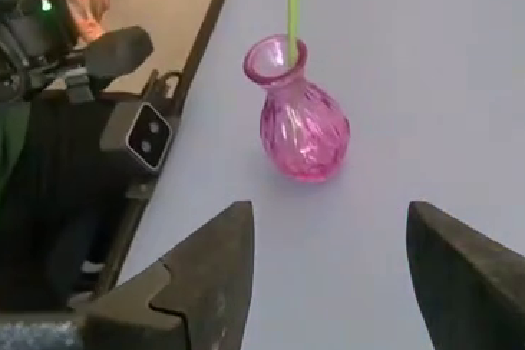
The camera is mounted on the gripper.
The pink vase: nearer than 0.4 metres to the end effector's fingertips? Answer yes or no. Yes
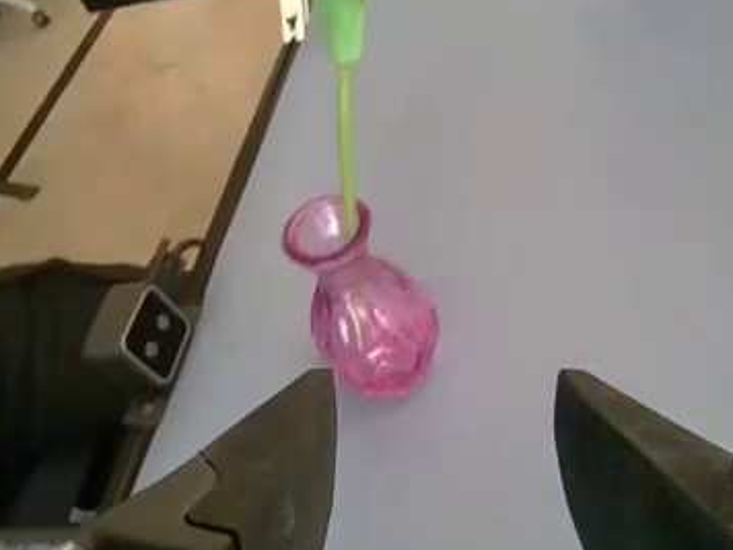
The pink vase: nearer than 0.09 metres to the end effector's fingertips? Answer yes or no. No
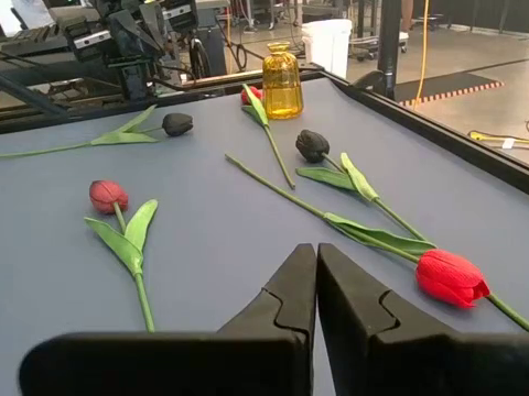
The red tulip near (450,278): nearer than 0.26 metres to the end effector's fingertips? Answer yes or no. Yes
